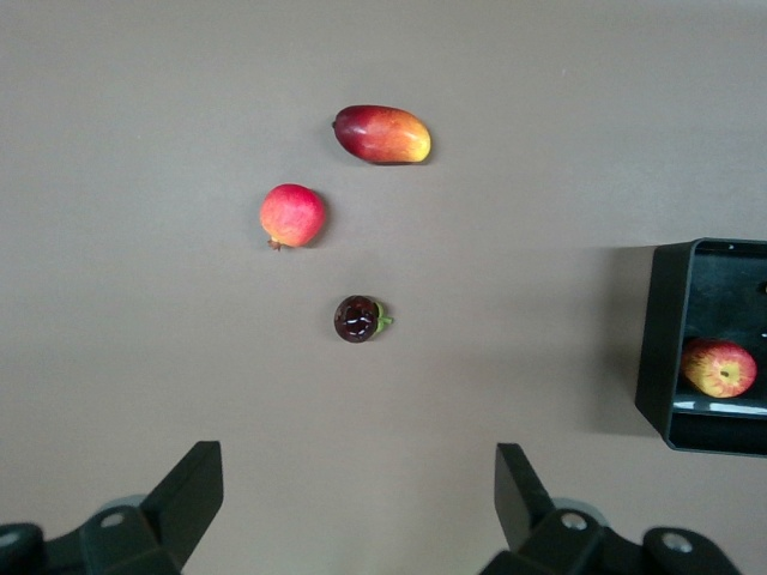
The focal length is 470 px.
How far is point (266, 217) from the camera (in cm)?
57.3
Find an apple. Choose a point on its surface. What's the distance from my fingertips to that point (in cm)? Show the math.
Where the fingertips would meet: pixel (358, 468), depth ≈ 16.4 cm
Apple: pixel (717, 365), depth ≈ 53.8 cm
Ahead = object depth − fingertip depth = 53.8 − 16.4 = 37.4 cm
Right of the fingertips ≈ 39.6 cm
Down from the fingertips ≈ 2.4 cm
Straight-line distance = √(ahead² + right² + down²) = √(37.4² + 39.6² + 2.4²) = 54.5 cm
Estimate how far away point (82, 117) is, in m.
0.642
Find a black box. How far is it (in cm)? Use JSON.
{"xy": [707, 282], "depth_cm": 59.6}
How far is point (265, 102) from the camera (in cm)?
61.8
